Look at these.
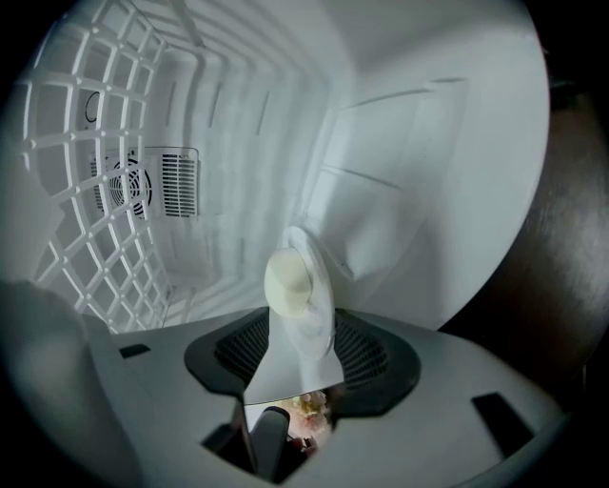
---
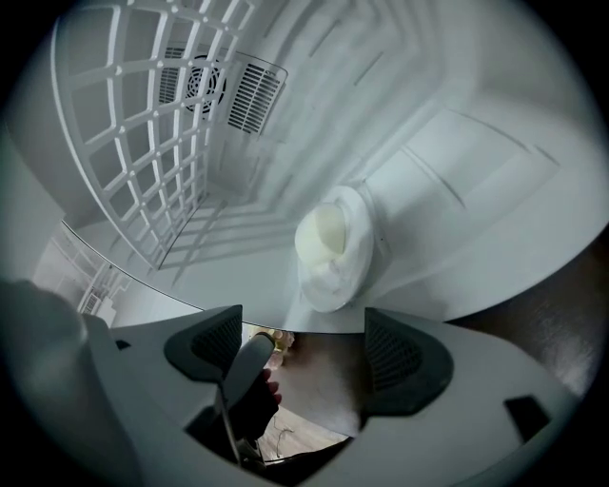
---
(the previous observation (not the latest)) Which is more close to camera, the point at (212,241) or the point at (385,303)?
The point at (385,303).
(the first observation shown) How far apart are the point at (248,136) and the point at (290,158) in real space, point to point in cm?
~6.1 centimeters.
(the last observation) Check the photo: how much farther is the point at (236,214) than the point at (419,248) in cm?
~16.4 centimeters.
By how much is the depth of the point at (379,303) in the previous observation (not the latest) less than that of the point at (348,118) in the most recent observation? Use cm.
5.1 centimeters.
